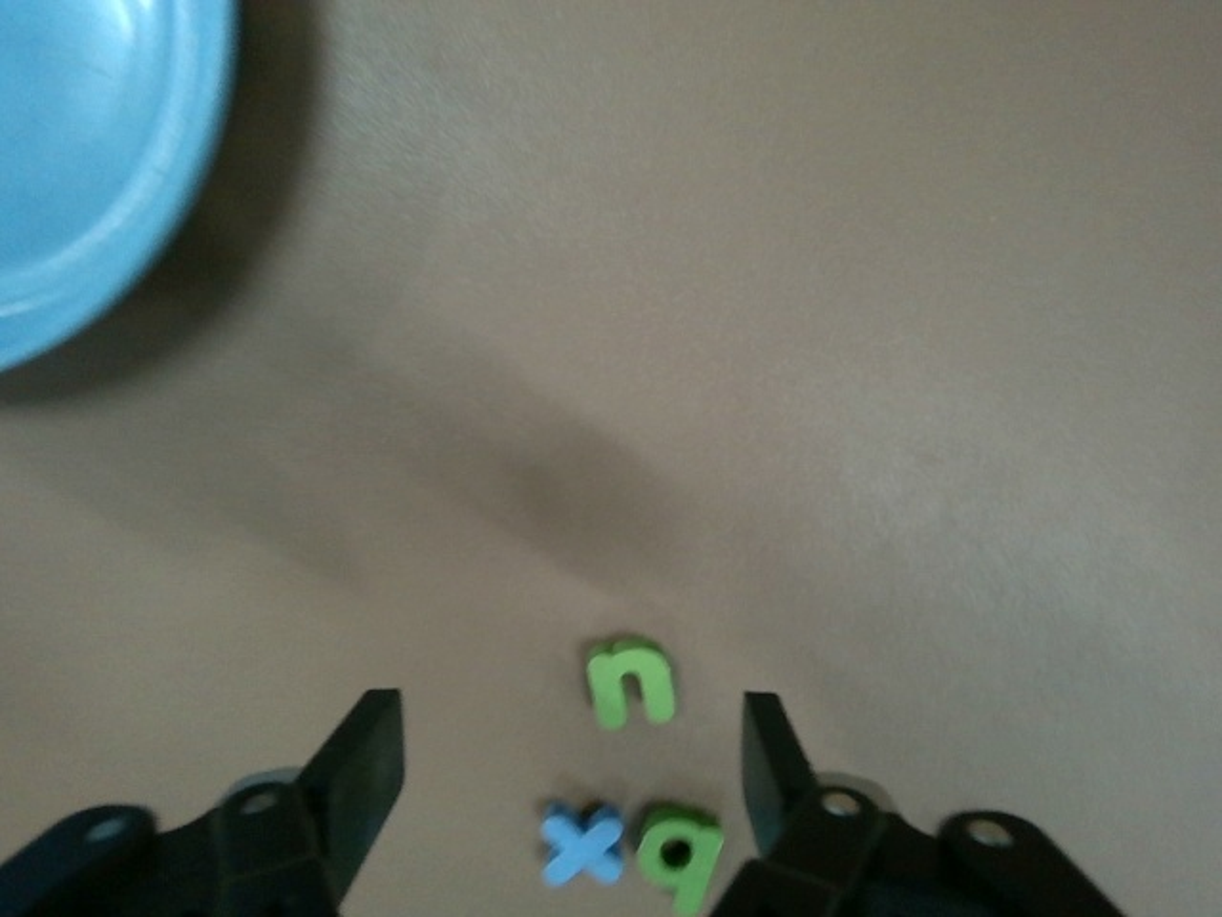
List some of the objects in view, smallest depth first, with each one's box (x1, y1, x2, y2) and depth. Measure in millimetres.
- blue plate: [0, 0, 237, 371]; 187 mm
- green letter n: [586, 638, 676, 730]; 216 mm
- blue letter x: [542, 802, 624, 886]; 226 mm

